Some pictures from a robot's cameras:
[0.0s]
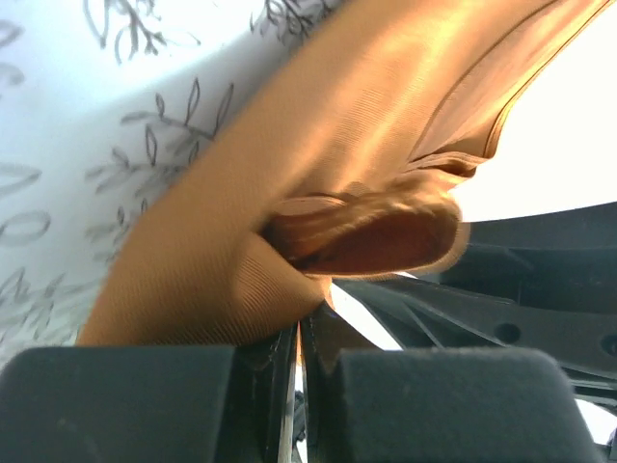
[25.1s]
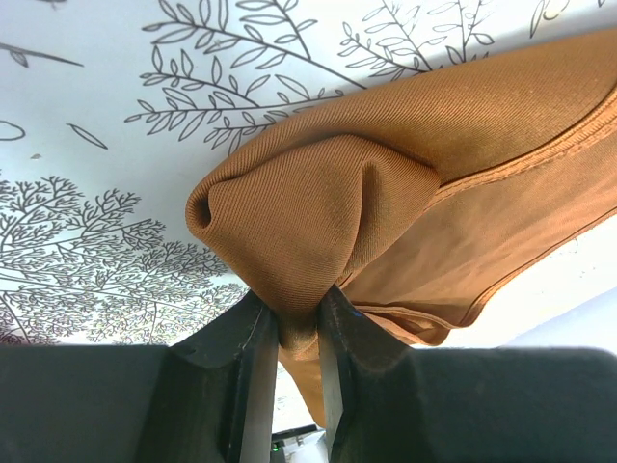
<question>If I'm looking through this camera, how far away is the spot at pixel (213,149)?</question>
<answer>9.1 centimetres</answer>
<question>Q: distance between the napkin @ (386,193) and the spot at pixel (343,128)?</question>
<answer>2.5 centimetres</answer>
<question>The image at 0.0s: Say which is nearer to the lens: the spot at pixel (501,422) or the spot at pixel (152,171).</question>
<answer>the spot at pixel (501,422)</answer>
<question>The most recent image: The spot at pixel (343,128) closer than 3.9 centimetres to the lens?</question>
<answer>nope</answer>
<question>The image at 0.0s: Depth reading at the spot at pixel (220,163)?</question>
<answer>6.8 centimetres</answer>
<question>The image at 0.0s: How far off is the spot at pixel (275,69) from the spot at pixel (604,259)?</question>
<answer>15.7 centimetres</answer>
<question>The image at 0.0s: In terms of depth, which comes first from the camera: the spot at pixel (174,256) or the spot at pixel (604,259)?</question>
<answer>the spot at pixel (174,256)</answer>
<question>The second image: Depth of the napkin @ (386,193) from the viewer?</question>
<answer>11.0 centimetres</answer>
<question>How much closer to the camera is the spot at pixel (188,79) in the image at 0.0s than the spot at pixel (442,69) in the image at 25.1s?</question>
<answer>4.1 centimetres</answer>
